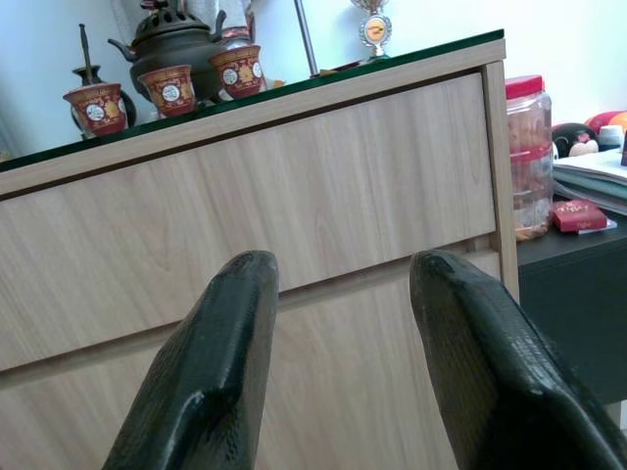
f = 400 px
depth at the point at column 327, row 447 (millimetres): 465
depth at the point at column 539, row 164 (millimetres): 685
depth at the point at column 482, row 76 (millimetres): 343
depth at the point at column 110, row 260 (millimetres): 352
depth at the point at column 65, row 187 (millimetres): 324
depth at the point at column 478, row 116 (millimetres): 353
